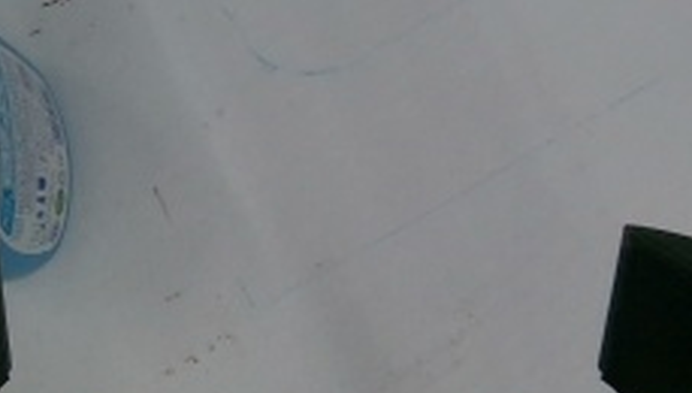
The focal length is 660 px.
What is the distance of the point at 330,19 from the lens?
11.31 inches

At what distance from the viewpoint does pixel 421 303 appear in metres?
0.289

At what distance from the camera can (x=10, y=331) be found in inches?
10.13

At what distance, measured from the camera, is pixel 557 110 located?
304 mm

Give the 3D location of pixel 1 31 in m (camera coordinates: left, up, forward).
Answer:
(0.146, 0.070, 0.261)

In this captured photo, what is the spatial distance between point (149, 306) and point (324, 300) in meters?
0.075

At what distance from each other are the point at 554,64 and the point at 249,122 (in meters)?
0.136

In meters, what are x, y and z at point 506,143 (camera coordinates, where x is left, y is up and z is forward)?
(-0.068, 0.023, 0.299)

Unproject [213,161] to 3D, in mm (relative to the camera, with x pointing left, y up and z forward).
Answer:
(57, 15, 276)

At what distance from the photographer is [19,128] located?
0.637 ft

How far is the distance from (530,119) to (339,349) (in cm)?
12.9

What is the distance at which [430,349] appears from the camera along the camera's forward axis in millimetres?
289

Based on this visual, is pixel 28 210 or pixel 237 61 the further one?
pixel 237 61

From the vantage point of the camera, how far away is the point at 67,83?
0.266m

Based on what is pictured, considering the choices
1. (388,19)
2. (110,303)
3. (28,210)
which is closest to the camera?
(28,210)

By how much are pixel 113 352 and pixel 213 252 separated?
0.196 ft

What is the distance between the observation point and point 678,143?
1.028 ft

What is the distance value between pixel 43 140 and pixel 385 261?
0.485ft

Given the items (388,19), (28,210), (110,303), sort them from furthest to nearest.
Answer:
(388,19) > (110,303) > (28,210)

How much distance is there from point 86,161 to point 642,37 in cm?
24.8

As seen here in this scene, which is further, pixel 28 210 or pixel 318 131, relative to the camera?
pixel 318 131

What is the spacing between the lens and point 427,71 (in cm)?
29.4
